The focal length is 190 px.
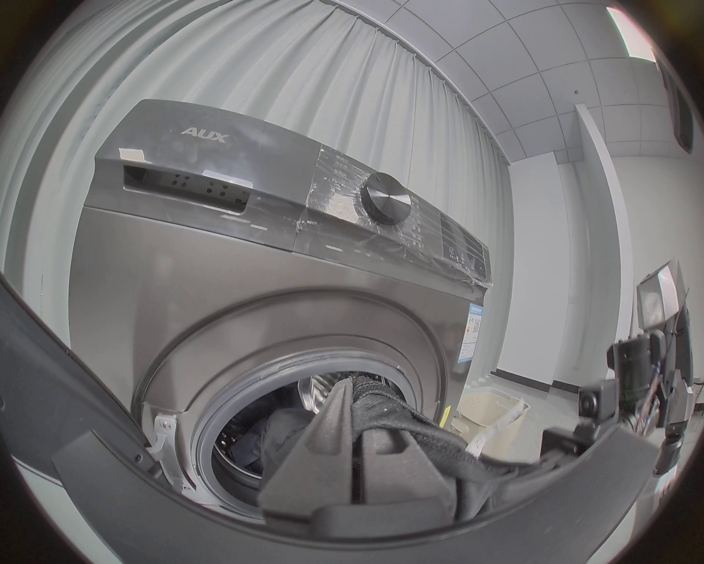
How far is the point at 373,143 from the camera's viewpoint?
2.787 ft

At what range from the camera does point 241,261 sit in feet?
0.471

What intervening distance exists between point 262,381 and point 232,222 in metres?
0.145

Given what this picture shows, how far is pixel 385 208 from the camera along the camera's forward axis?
186mm

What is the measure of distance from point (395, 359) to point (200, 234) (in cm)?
25.8

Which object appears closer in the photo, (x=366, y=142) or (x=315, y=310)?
(x=315, y=310)

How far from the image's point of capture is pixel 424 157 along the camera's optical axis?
3.325 feet

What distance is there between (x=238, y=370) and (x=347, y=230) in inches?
6.72

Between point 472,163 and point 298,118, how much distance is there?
148.8cm

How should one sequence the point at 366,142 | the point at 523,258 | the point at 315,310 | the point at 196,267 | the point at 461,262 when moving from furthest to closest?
1. the point at 523,258
2. the point at 366,142
3. the point at 461,262
4. the point at 315,310
5. the point at 196,267

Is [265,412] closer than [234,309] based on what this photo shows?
No

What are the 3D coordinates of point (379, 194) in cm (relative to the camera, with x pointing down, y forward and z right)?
(-9.1, 18.7, 2.9)

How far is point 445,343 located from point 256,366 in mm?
275

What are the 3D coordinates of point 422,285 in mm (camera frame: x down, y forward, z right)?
(6, 242, 94)

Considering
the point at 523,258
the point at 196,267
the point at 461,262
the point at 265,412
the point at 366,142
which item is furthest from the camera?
the point at 523,258

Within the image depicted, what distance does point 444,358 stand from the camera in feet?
0.942

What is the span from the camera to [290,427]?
0.336 m

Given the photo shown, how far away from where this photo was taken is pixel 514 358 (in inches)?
65.29

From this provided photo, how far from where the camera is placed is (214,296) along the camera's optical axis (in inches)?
5.33

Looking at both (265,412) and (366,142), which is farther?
(366,142)

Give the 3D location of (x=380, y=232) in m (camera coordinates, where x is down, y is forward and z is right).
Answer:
(-0.051, 0.196, 0.030)

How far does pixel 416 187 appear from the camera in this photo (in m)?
0.984

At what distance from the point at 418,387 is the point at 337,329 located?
0.186 m
